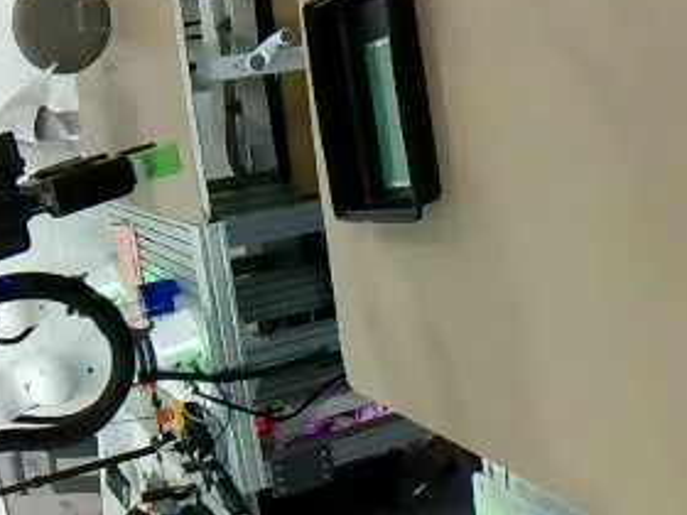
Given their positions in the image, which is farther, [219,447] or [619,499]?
[219,447]

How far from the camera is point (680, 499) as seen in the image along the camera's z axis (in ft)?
1.56

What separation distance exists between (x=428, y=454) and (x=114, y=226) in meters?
1.15

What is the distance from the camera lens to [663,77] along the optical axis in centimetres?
43.2

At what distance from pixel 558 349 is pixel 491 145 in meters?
0.14

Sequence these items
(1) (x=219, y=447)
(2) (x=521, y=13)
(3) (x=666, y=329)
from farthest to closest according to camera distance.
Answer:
(1) (x=219, y=447) > (2) (x=521, y=13) > (3) (x=666, y=329)

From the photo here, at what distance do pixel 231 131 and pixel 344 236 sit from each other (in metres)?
1.58

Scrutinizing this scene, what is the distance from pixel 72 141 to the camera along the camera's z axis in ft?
6.14

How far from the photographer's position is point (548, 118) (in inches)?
20.56

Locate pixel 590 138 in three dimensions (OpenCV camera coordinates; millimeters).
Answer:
(142, -70, 493)

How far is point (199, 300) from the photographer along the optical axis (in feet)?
6.06

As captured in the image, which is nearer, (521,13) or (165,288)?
(521,13)

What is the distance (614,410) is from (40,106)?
1571 millimetres

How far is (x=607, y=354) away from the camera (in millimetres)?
514

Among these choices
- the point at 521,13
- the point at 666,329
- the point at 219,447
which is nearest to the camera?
the point at 666,329

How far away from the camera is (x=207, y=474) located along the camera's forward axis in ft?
6.45

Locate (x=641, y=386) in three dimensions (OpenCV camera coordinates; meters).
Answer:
(0.175, 0.076, 0.493)

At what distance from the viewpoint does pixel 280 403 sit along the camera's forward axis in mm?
1952

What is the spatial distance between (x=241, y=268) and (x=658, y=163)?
2092 mm

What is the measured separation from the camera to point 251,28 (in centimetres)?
218.4

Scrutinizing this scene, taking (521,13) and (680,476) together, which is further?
(521,13)

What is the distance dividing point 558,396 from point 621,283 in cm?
11.1

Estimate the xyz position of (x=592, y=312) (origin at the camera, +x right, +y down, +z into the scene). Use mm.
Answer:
(152, 33, 519)
